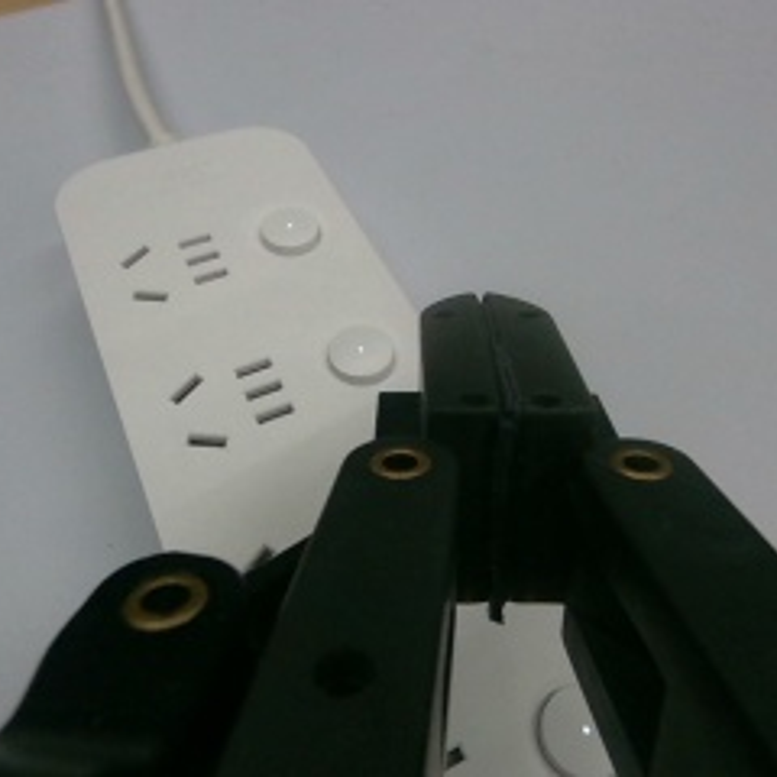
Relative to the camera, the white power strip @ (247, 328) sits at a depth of 15.7 cm.
